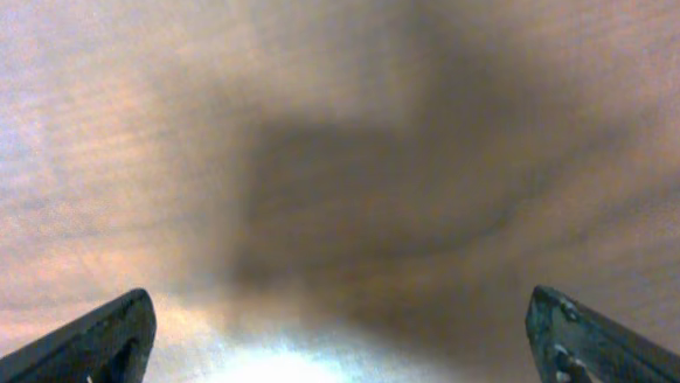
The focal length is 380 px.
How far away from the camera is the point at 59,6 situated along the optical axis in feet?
0.55

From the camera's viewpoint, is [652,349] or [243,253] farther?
[243,253]

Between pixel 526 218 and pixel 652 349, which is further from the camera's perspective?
pixel 526 218

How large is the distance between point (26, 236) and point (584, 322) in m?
0.19

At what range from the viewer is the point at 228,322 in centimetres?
13.8

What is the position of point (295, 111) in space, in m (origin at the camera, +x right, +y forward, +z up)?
(-0.018, 0.149, 0.032)

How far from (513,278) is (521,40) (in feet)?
0.30

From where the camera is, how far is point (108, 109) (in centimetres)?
15.7

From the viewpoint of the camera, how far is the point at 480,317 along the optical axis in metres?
0.13

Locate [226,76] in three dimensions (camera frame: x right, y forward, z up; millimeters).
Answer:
(-47, 154, 47)

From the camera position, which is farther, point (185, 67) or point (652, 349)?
point (185, 67)

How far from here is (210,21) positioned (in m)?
0.16

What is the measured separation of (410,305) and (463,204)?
40mm

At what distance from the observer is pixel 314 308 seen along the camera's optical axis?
13.7cm

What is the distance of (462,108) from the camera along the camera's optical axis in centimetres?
14.3

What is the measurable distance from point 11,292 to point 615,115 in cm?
24.1

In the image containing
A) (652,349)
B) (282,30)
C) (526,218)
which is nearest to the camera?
(652,349)

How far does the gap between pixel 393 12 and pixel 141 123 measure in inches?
4.44

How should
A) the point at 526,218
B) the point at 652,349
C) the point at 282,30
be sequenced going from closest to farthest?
the point at 652,349
the point at 526,218
the point at 282,30

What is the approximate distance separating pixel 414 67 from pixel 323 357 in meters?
0.11

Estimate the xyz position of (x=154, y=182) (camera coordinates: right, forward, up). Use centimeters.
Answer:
(-7.4, 15.0, 0.3)

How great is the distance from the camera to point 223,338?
13.8cm

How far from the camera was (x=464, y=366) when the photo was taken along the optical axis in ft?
0.42
